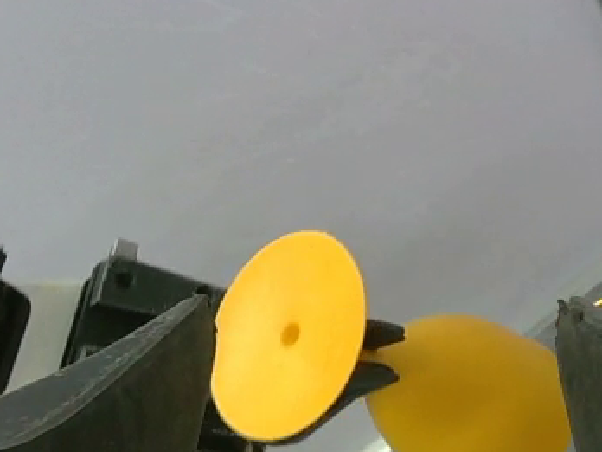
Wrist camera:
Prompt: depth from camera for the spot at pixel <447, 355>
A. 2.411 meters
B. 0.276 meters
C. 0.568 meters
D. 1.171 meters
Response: B.

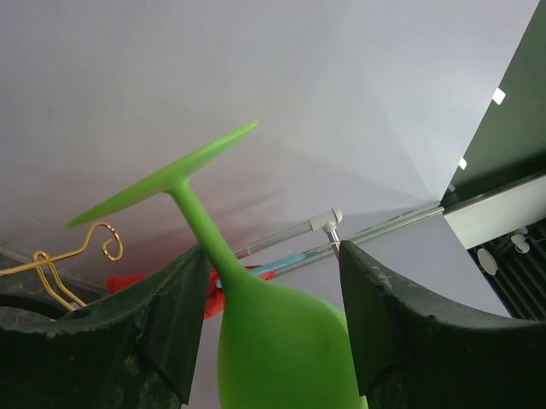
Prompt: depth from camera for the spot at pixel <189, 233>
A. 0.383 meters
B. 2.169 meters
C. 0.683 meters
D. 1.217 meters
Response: C.

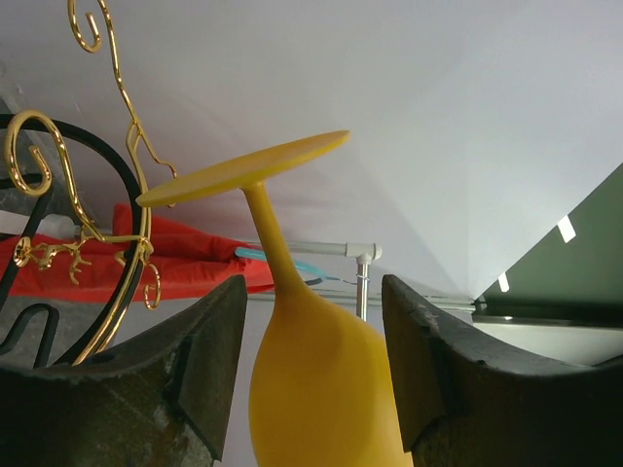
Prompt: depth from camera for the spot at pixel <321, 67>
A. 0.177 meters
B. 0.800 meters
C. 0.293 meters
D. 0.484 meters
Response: D.

